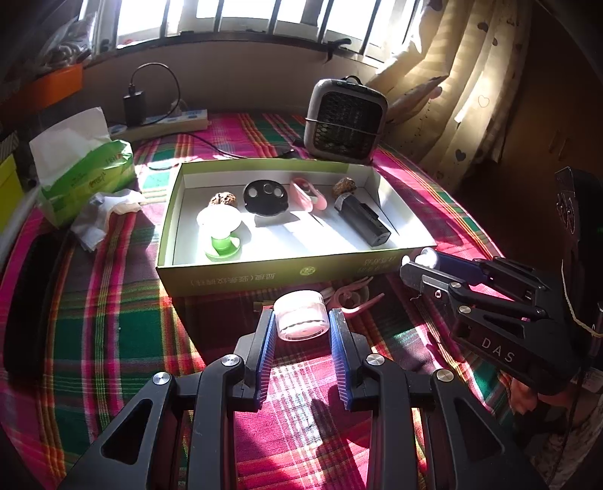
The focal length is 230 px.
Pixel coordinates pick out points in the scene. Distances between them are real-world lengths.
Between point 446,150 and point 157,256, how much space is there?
39.10 inches

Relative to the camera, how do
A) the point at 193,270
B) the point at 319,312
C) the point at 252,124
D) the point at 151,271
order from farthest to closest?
the point at 252,124 → the point at 151,271 → the point at 193,270 → the point at 319,312

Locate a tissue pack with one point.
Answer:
(83, 166)

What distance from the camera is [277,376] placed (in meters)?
0.136

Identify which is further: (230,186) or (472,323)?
(230,186)

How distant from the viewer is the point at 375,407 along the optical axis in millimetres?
61

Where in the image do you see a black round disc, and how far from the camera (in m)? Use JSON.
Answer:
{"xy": [266, 196], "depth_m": 0.225}

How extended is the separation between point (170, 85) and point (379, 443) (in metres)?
0.672

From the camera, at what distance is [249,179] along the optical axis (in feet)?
0.832

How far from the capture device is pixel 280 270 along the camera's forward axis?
15.9 centimetres

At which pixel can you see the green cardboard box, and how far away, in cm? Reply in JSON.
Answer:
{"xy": [241, 283], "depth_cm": 15.8}

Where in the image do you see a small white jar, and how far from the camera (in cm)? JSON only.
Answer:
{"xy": [300, 315], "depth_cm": 10.9}

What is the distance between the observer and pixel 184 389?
6.3cm

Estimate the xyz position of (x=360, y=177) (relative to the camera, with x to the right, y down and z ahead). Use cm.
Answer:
(8.1, -10.7, 29.4)

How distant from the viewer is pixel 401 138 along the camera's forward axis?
2.278 ft

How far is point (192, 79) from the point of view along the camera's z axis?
1.311 ft

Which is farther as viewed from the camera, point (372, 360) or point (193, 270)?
point (193, 270)

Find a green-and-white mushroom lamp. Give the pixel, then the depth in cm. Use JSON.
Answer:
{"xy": [219, 230], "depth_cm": 17.1}

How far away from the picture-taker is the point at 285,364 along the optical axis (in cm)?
14.2

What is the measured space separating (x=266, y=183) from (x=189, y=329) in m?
0.158

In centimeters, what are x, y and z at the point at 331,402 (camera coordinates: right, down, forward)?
(2.0, 9.5, 12.9)

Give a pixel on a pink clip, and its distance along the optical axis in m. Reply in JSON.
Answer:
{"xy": [307, 194], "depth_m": 0.249}

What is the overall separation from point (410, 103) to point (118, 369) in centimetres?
72.9
